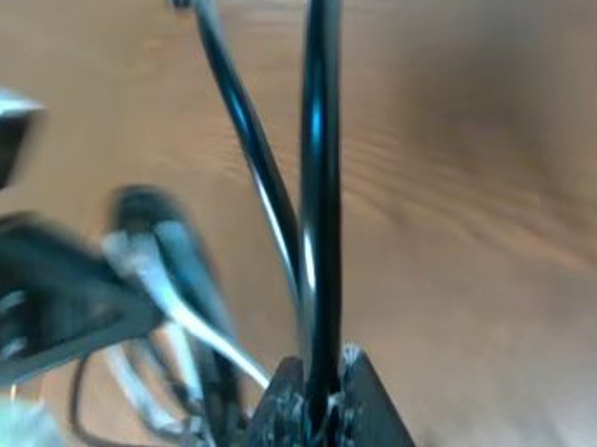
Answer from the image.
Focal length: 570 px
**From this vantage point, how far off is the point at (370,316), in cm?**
47.0 cm

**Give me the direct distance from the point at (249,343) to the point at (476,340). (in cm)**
26.4 cm

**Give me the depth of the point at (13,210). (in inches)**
36.8 in

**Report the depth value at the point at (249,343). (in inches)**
23.0 in

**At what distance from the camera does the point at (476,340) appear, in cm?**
39.1 cm

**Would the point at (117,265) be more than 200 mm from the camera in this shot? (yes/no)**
Yes

